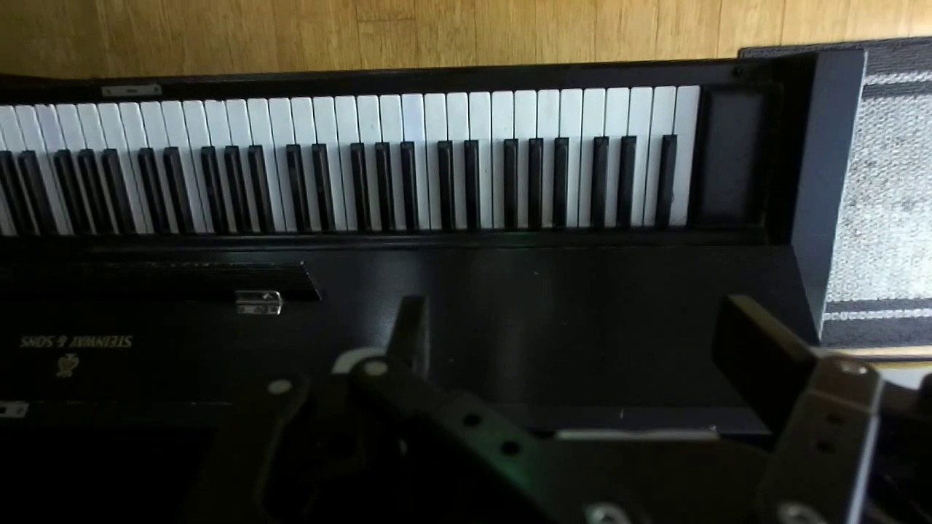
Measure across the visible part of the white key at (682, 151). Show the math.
Physical size ≈ 14.4 cm
Edge pixels: (674, 226), (689, 86)
Apparent size = √((689 - 674)² + (226 - 86)²) = 141 px
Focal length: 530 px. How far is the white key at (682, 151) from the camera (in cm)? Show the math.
Depth = focal length · physical size / apparent size = 530 · 14.4 / 141 = 54.1 cm
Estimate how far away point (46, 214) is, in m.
0.615
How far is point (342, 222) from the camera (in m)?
0.603
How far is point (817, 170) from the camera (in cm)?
51.0
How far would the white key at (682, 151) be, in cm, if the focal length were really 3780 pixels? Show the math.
Depth = focal length · physical size / apparent size = 3780 · 14.4 / 141 = 386.0 cm
